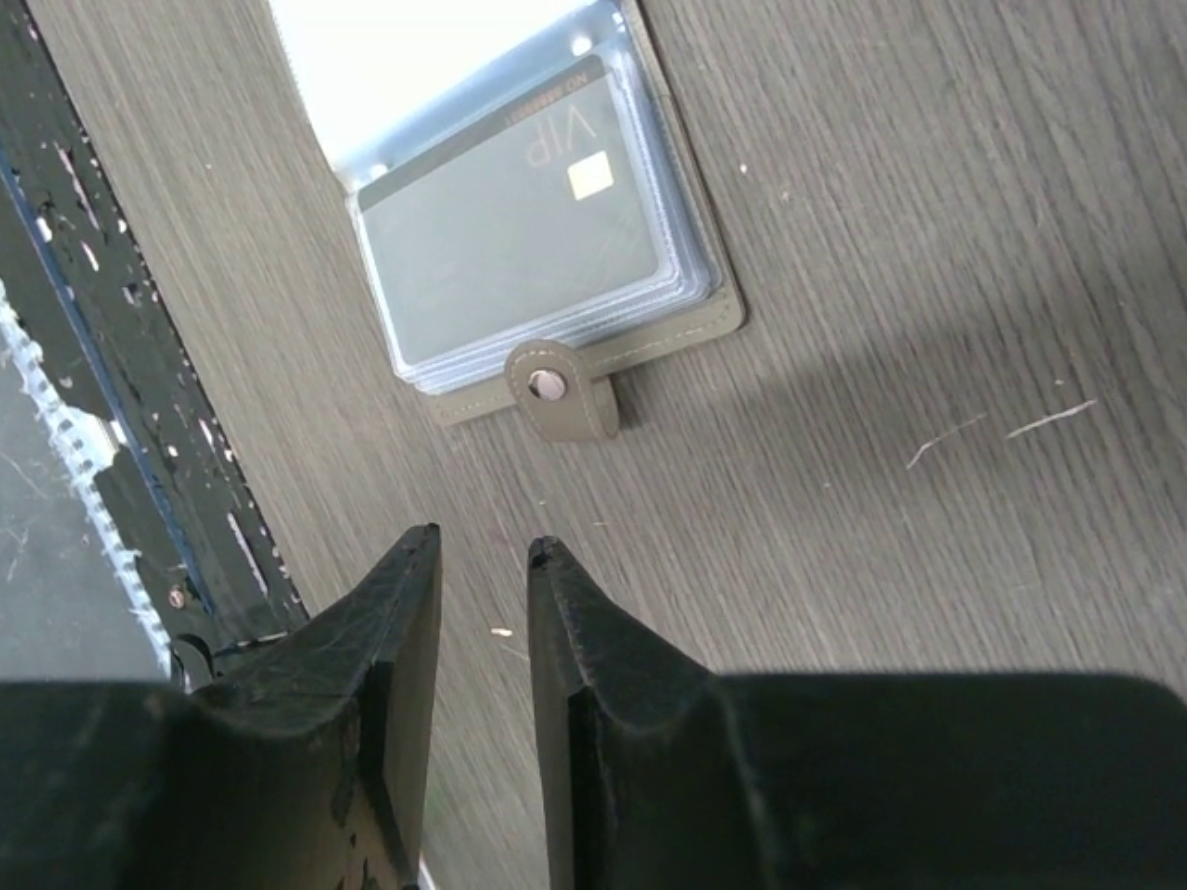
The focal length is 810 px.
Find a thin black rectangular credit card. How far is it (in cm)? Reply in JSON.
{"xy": [509, 230], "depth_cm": 20.8}
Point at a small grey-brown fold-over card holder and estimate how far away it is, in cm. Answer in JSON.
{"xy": [548, 264], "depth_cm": 20.4}
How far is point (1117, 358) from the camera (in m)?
0.158
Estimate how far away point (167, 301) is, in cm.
32.0
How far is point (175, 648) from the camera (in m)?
0.388
